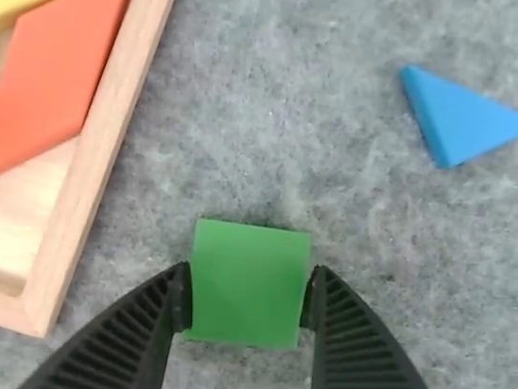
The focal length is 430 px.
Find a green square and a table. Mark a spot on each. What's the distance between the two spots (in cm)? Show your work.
Green square: at (250, 267), depth ~ 12.9 cm
Table: at (310, 96), depth ~ 14.1 cm
Gap across the image ~ 5.8 cm
Depth gap = 14.1 - 12.9 = 1.2 cm
Distance = sqrt(gap across the image**2 + depth gap**2) = sqrt(5.8**2 + 1.2**2) = 5.9 cm
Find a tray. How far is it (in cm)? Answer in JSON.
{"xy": [101, 143], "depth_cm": 12.8}
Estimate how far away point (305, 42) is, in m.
0.14
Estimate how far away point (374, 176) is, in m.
0.14
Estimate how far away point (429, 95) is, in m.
0.14
